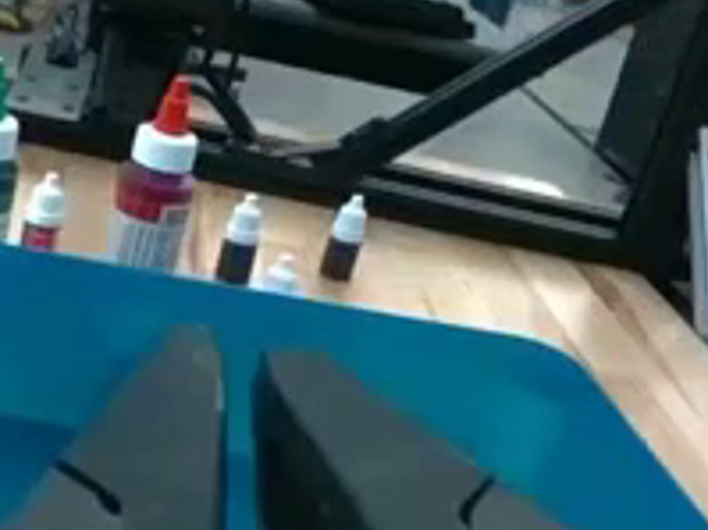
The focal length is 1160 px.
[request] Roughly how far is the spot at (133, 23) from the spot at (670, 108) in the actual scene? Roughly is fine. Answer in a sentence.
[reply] It comes to 36 centimeters.
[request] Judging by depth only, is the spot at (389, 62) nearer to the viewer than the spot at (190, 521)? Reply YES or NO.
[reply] NO.
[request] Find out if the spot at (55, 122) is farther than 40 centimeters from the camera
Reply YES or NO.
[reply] YES.
